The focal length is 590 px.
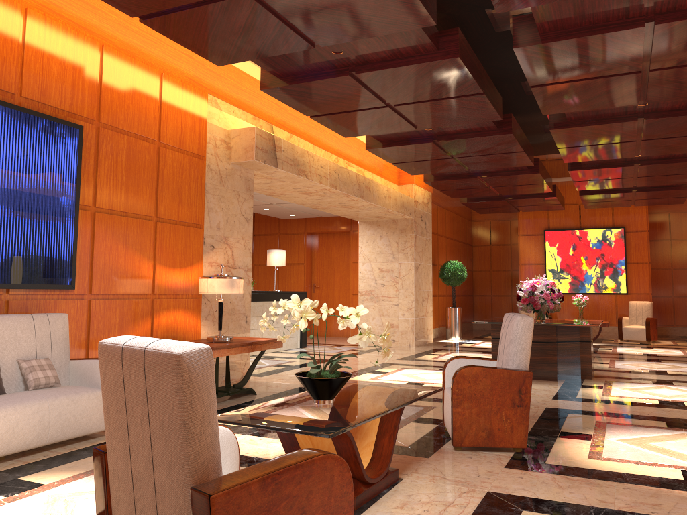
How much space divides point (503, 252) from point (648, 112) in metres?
11.6

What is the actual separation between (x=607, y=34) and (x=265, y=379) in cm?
552

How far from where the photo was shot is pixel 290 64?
5919 millimetres

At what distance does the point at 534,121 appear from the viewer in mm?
10489

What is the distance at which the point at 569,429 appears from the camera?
4938 millimetres

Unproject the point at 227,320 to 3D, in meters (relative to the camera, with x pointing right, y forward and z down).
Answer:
(-1.42, 7.28, 1.06)

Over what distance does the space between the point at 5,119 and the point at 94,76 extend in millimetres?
1099

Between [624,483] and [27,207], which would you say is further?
[27,207]

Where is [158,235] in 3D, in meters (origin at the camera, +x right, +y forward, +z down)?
(-1.92, 6.19, 0.01)

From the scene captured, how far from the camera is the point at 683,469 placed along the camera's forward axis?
3818 mm

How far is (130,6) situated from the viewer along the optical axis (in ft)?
14.9

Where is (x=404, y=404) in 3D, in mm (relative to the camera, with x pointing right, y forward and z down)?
(344, 3368, 965)

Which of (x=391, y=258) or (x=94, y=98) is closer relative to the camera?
(x=94, y=98)

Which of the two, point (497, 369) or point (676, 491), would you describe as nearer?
point (676, 491)

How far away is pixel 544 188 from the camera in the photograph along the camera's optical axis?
477 inches

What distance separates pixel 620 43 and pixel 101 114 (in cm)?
471

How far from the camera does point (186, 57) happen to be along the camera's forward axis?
22.1ft

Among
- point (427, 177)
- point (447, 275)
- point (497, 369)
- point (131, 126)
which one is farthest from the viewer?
point (447, 275)

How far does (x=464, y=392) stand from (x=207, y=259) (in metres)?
3.77

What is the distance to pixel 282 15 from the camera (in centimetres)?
472

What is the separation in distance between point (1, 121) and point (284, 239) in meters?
11.2

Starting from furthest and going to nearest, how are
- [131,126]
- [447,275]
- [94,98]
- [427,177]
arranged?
1. [447,275]
2. [427,177]
3. [131,126]
4. [94,98]

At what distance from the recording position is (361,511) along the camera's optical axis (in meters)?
3.04
